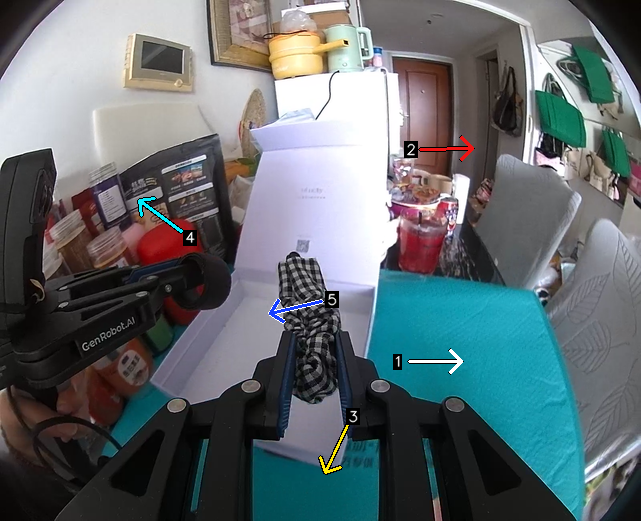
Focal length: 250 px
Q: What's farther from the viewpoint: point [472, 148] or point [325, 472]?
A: point [472, 148]
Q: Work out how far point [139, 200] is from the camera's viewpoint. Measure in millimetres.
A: 351 millimeters
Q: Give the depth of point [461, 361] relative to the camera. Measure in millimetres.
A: 266 millimeters
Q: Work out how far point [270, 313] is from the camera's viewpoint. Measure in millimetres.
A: 371 millimeters
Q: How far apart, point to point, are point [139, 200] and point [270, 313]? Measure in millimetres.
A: 316 millimeters
